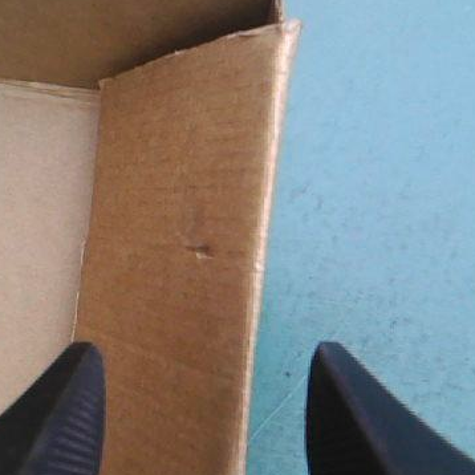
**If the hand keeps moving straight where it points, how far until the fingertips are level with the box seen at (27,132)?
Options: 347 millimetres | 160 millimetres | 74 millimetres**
160 millimetres

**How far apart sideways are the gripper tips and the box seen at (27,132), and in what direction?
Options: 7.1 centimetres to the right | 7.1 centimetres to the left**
7.1 centimetres to the left

